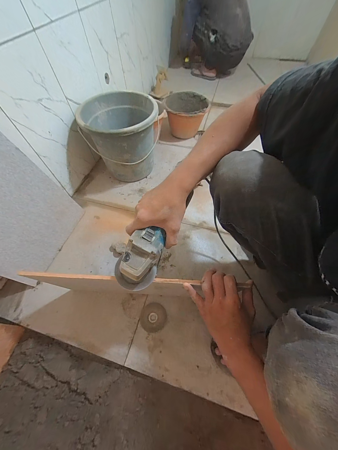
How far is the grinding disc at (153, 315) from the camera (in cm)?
53.3
